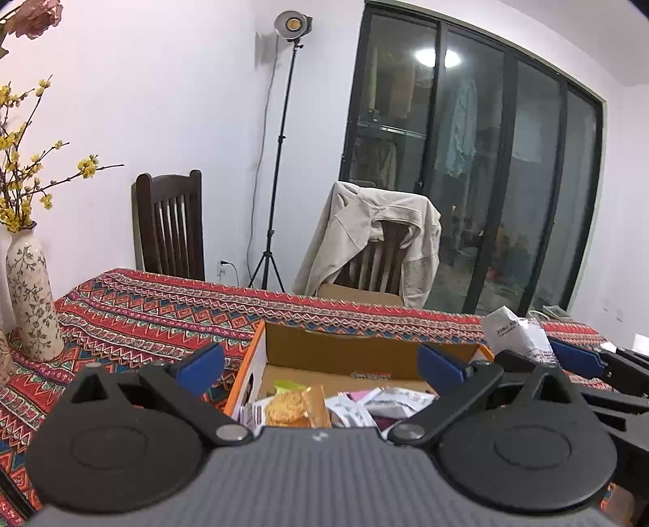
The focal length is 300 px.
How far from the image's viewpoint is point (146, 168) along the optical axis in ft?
2.33

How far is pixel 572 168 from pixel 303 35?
2.35 m

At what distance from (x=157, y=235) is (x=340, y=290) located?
773 mm

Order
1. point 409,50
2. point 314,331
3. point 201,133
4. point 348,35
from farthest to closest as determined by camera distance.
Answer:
point 409,50 → point 348,35 → point 201,133 → point 314,331

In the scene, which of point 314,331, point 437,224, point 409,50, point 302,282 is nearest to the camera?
point 314,331

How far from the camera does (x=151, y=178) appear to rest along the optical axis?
0.67m

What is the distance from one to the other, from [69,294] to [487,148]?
2.42 m

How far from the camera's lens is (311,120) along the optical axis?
65.05 inches

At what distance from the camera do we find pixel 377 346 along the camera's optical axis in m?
0.40

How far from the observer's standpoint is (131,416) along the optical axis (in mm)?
55

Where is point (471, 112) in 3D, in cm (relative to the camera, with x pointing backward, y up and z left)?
(-179.0, 114.0, -108.6)

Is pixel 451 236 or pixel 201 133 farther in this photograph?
pixel 451 236

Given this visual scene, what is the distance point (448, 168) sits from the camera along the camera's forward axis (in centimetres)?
197.0

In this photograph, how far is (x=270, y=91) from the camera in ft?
4.96

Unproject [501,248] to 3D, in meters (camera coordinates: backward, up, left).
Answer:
(-2.072, 0.167, -1.410)

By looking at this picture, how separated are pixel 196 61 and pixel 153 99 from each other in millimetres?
298

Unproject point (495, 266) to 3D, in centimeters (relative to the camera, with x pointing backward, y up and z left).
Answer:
(-212.7, 2.4, -137.7)

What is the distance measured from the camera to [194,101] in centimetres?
88.7

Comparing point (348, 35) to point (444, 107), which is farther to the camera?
point (444, 107)

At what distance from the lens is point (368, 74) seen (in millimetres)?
1745

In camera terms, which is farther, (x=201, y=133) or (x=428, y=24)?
(x=428, y=24)

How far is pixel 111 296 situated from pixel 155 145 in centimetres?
47.3

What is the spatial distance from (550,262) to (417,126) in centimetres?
164.3
